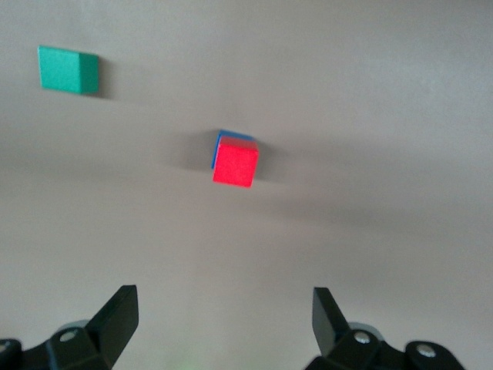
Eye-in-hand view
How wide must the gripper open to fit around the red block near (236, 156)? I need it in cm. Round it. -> 5 centimetres.
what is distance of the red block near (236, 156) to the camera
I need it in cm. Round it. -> 36 centimetres.
